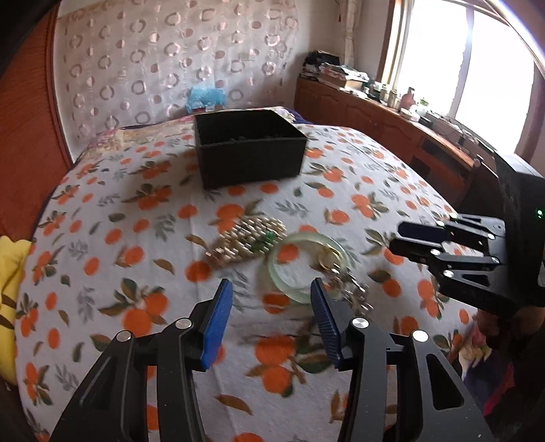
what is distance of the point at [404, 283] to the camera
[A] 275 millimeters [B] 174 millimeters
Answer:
B
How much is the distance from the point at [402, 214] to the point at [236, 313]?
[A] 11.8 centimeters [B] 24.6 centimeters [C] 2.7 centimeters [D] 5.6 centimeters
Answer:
B
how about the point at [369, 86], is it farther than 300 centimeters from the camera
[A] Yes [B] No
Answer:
B
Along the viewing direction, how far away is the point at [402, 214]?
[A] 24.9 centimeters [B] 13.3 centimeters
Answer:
A
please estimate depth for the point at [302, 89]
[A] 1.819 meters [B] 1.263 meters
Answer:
A
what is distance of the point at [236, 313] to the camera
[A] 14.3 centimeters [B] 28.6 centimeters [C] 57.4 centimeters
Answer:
A
